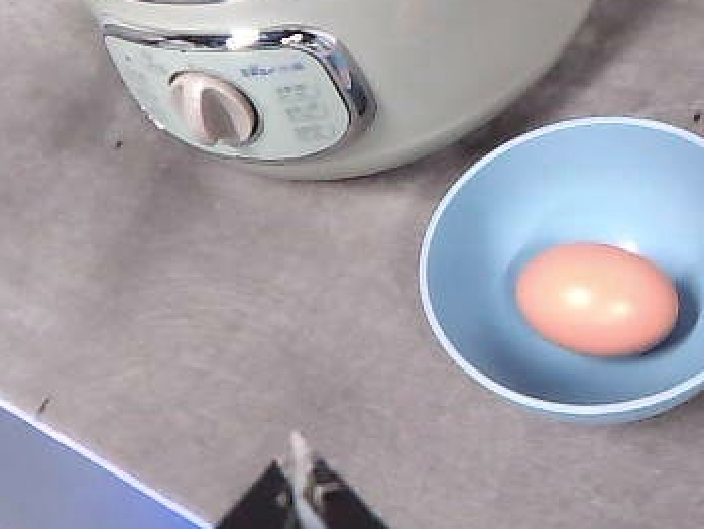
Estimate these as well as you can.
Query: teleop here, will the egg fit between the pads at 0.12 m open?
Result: Yes
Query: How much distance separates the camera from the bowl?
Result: 0.353 m
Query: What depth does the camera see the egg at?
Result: 0.333 m
